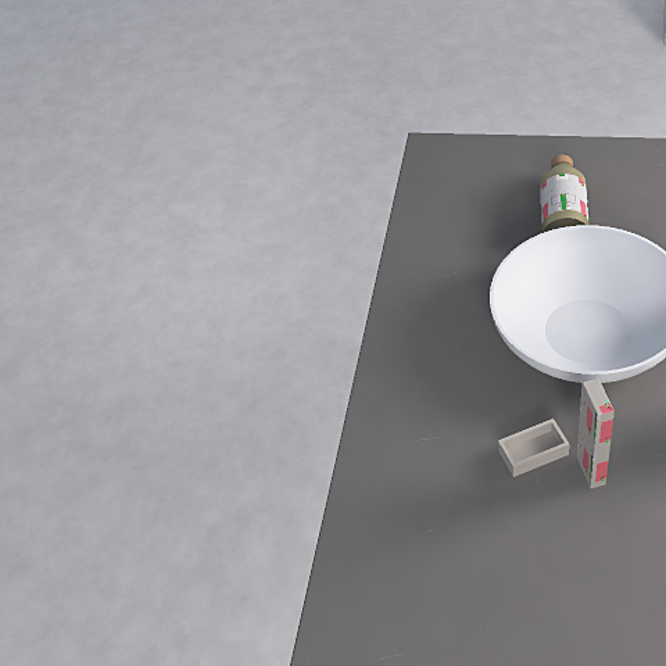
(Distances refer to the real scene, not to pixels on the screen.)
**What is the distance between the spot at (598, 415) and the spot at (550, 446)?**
15 centimetres

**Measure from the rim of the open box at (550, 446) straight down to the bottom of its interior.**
2 centimetres

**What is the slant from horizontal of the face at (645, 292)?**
36 degrees

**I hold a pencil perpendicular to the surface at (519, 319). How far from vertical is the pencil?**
34 degrees

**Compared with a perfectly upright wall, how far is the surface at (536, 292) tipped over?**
58 degrees

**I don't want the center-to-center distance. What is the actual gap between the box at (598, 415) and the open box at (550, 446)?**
1 centimetre

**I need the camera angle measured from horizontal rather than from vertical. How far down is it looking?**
49 degrees

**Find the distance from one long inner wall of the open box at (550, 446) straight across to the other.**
3 centimetres

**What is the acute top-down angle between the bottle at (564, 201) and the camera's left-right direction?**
84 degrees

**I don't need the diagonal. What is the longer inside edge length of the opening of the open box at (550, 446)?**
6 centimetres

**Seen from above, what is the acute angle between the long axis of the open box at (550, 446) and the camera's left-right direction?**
19 degrees

